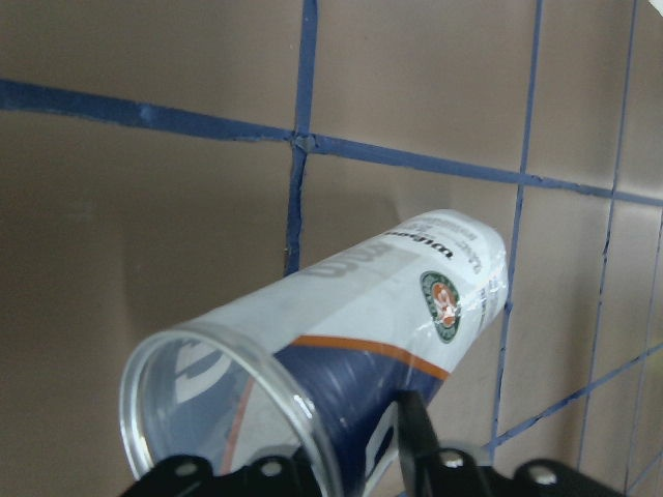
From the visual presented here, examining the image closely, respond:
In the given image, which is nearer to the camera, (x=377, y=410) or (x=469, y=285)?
(x=377, y=410)

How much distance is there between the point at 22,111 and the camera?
0.534 feet

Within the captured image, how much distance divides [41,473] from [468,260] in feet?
0.641

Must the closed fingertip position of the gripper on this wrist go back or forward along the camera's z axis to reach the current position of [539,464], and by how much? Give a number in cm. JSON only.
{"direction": "back", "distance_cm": 5.3}

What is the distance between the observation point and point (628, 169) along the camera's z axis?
1.947 ft

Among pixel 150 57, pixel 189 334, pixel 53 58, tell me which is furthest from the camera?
pixel 150 57

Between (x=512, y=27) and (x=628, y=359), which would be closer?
(x=512, y=27)

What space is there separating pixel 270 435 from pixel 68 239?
0.103 metres

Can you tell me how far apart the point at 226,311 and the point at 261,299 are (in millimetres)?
12

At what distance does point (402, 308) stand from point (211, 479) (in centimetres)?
9.2

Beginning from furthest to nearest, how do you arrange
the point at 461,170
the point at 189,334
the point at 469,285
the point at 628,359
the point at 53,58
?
1. the point at 628,359
2. the point at 461,170
3. the point at 469,285
4. the point at 53,58
5. the point at 189,334

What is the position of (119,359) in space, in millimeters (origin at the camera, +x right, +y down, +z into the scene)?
(-89, 46, 197)

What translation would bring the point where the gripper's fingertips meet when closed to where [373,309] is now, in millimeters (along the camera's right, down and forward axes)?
(1, -37, 7)

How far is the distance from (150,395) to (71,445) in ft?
0.161

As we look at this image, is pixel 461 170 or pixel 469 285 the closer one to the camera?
pixel 469 285

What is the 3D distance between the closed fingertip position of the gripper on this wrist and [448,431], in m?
0.248

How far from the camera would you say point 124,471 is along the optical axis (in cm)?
20.4

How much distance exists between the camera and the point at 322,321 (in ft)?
0.505

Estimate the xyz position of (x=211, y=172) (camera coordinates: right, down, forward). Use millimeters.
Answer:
(-55, -33, 213)

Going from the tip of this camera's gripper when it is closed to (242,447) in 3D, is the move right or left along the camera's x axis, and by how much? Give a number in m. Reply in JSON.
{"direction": "left", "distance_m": 0.044}

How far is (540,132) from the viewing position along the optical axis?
1.380ft

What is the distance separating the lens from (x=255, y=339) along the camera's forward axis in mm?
140

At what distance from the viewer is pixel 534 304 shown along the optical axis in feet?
1.498

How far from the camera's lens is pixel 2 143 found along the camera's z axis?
0.160 m

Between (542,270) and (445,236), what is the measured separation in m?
0.277

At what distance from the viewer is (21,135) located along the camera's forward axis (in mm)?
163

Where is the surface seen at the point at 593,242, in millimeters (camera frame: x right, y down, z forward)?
(291, -5, 541)
